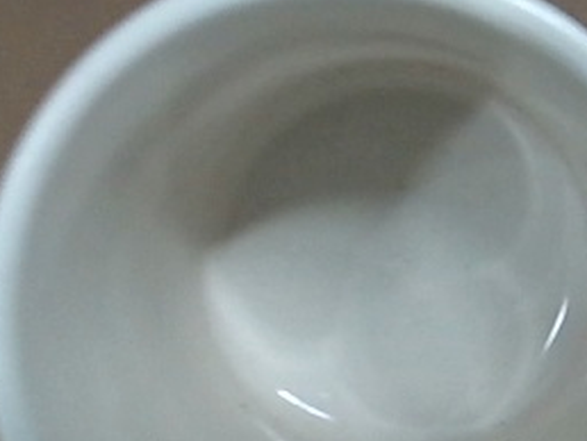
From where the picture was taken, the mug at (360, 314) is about 7.7 inches away.
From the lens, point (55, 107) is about 6.3 inches away.
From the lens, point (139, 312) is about 6.8 inches away.
